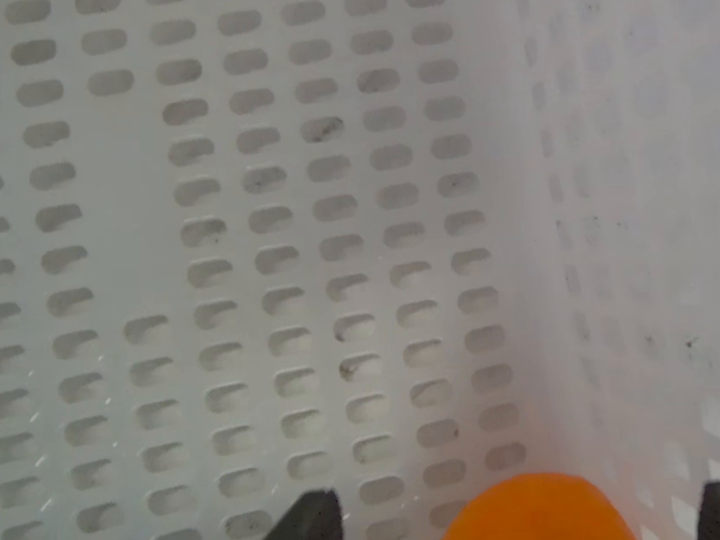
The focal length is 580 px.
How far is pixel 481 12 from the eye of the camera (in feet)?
0.478

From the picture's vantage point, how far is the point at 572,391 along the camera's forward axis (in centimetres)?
14.6

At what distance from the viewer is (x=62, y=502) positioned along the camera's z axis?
166 millimetres

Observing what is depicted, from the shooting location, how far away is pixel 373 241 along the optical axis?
15.4 centimetres

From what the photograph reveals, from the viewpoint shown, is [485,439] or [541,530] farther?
[485,439]

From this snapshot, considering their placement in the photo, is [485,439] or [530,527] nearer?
[530,527]

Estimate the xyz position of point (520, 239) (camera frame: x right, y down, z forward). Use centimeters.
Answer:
(4.2, -0.7, 14.8)

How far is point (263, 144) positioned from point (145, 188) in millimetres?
29

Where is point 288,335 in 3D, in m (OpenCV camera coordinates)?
(-0.015, 0.014, 0.158)

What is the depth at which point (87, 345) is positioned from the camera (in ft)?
0.537

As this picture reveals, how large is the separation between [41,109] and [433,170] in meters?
0.095

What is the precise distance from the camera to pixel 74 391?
6.49 inches

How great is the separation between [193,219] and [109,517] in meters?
0.067

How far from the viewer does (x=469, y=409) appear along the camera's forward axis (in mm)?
153

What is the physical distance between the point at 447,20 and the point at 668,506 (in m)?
0.123

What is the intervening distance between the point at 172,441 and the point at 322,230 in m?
0.058

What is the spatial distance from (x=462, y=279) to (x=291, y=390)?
0.162 ft

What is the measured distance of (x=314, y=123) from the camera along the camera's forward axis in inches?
6.07

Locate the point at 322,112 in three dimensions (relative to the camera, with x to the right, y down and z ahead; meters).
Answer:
(-0.009, -0.038, 0.154)

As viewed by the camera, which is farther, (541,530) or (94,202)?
(94,202)

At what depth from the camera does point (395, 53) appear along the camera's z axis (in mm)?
150
